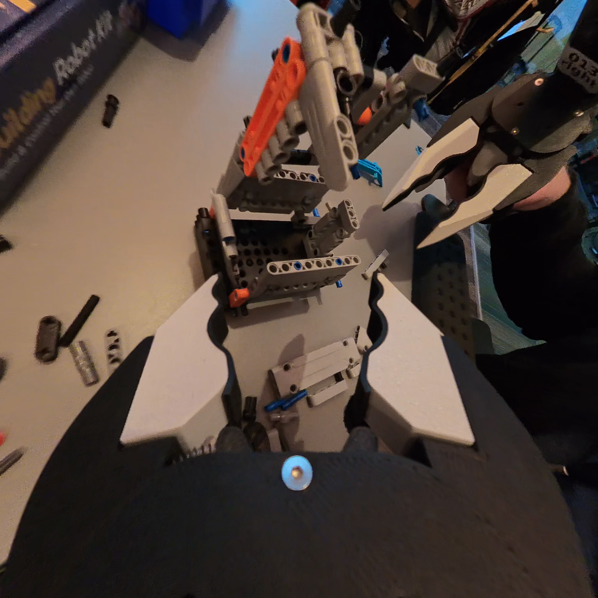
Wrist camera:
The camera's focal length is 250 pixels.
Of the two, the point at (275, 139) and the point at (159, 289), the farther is the point at (159, 289).
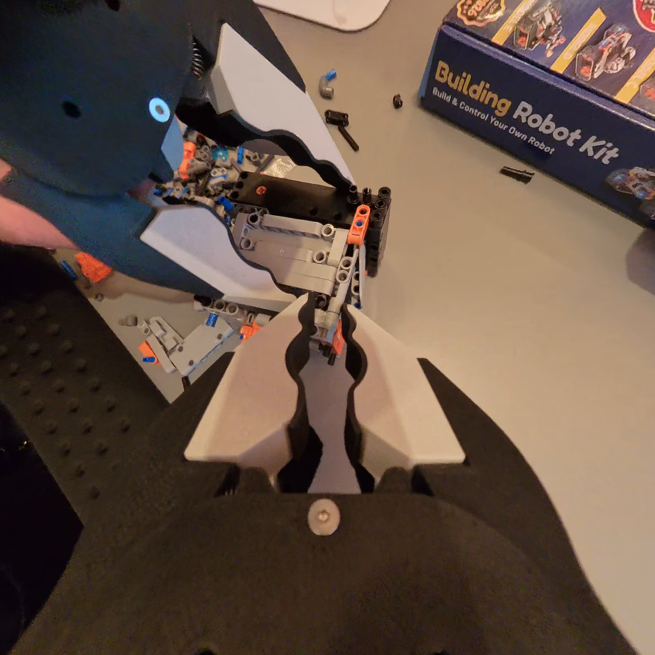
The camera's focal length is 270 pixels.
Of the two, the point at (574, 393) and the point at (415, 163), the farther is the point at (415, 163).
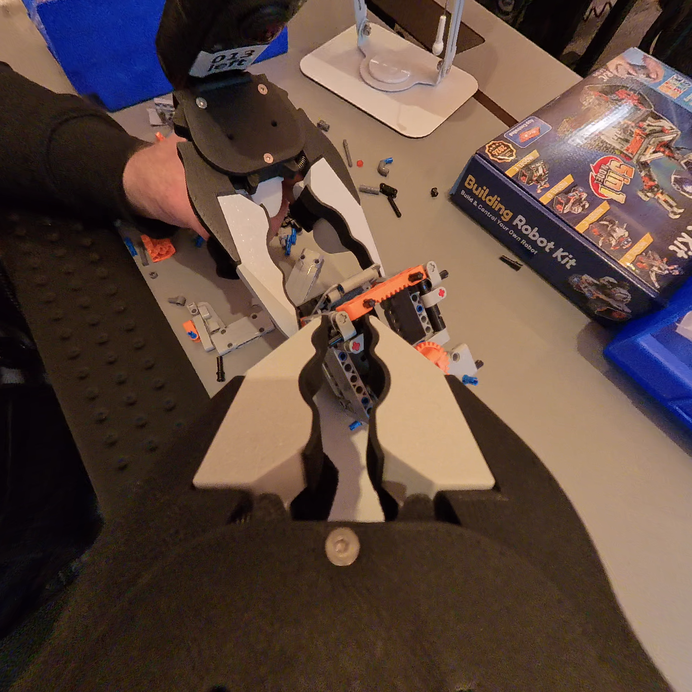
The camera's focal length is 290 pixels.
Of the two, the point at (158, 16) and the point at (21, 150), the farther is the point at (158, 16).
